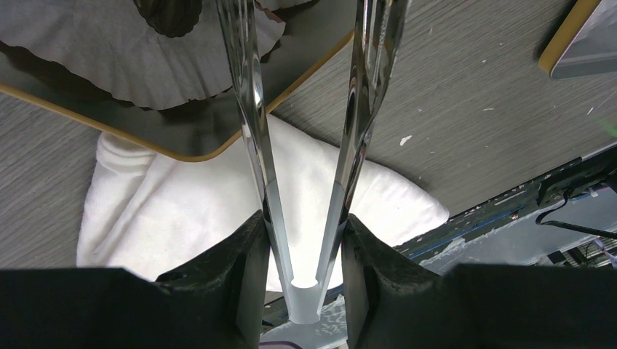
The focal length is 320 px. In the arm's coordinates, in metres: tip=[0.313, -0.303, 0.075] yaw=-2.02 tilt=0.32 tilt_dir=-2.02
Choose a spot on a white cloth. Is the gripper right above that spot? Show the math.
White cloth: at (168, 205)
Spot straight below the gripper: (283, 161)
Offset right in the picture ≈ -0.065 m
Offset up in the picture ≈ -0.013 m
Picture right, in the arm's axes = (cos(yaw), sin(yaw)) = (cos(-2.02), sin(-2.02)) = (-0.434, -0.901)
Picture up, in the arm's axes = (-sin(yaw), cos(yaw)) = (0.901, -0.434)
Move = offset right × picture right + offset up × picture up = -0.065 × (-0.434, -0.901) + (-0.013) × (0.901, -0.434) = (0.016, 0.064) m
Target = tip + move = (0.313, -0.303) + (0.016, 0.064) = (0.329, -0.239) m
Length of the move = √(0.016² + 0.064²) = 0.066 m
Lined up (within 0.02 m)? 0.066 ≥ 0.02, so no
